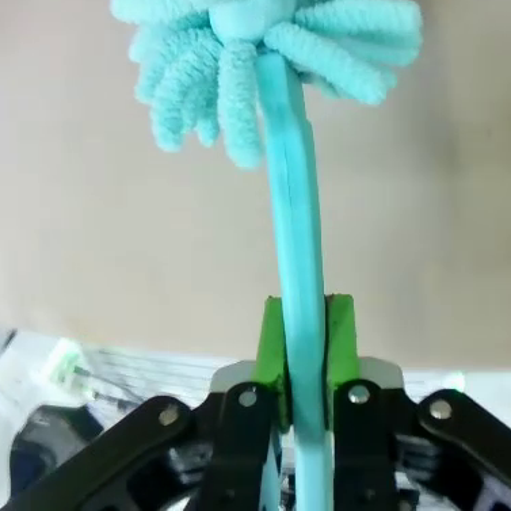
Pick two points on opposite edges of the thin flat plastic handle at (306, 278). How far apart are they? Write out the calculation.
Physical span ~ 1.0 cm
Edge pixels: (280, 281), (323, 277)
Apparent span = sqrt((323 - 280)**2 + (281 - 277)**2) = 43 px
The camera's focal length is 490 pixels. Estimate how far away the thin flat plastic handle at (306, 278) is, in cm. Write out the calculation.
Distance = focal length * physical span / apparent span = 490 * 1.0 / 43 = 11.4 cm
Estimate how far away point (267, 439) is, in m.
0.09
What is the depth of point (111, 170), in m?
0.33
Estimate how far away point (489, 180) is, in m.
0.24
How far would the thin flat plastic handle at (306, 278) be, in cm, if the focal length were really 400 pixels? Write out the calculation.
Distance = focal length * physical span / apparent span = 400 * 1.0 / 43 = 9.3 cm
